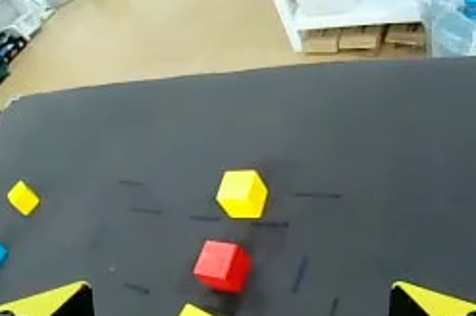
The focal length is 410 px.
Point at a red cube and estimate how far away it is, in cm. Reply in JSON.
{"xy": [224, 264], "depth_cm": 29.7}
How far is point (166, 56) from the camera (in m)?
2.375
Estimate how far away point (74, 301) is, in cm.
8.9
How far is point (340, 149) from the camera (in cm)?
37.1
